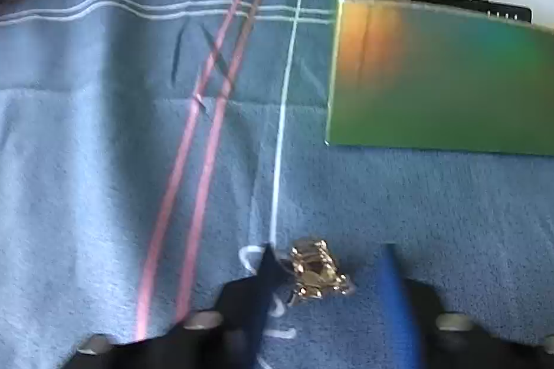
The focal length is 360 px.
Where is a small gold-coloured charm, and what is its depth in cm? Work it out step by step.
Location: (318, 275)
Opposite edges: (310, 238), (322, 298)
Span in pixels = √((322 − 310)² + (298 − 238)²) = 61 px
Real span ≈ 2.1 cm
Depth = focal length × real span ÷ span in pixels = 360 × 2.1 ÷ 61 = 12.4 cm
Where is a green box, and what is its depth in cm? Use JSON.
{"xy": [423, 75], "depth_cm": 12.6}
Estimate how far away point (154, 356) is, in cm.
6.3
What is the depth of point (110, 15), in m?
0.218
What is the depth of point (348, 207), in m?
0.145
